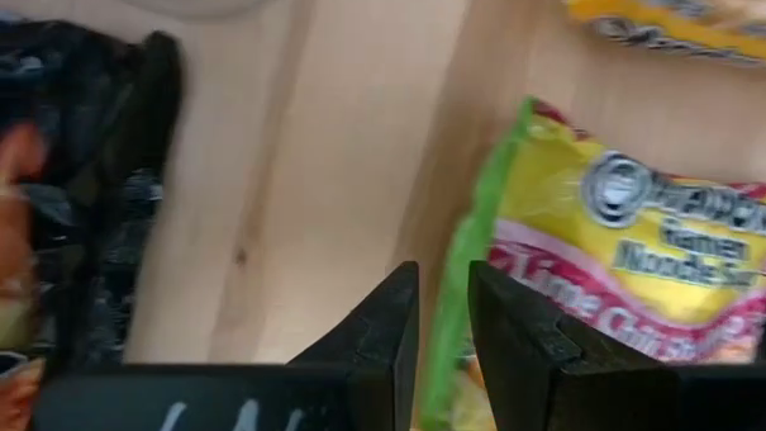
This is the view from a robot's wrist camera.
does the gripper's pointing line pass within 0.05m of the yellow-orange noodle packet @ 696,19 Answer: No.
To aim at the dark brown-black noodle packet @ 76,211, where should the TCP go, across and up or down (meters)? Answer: 0.081m to the left, 0.027m up.
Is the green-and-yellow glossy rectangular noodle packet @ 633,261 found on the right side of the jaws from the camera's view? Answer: Yes.
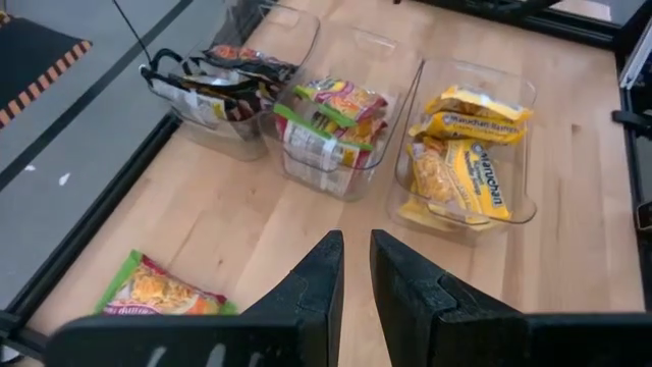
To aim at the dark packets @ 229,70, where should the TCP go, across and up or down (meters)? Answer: 0.143m to the left, 0.052m up.
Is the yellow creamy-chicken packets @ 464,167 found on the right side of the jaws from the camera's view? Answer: Yes.
